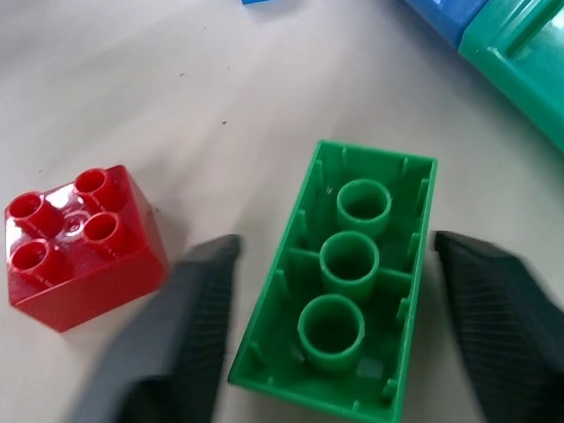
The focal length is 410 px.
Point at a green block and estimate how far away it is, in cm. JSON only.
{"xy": [296, 357], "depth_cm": 8.5}
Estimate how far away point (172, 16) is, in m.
0.185
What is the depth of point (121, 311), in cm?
10.5
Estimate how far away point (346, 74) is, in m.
0.154
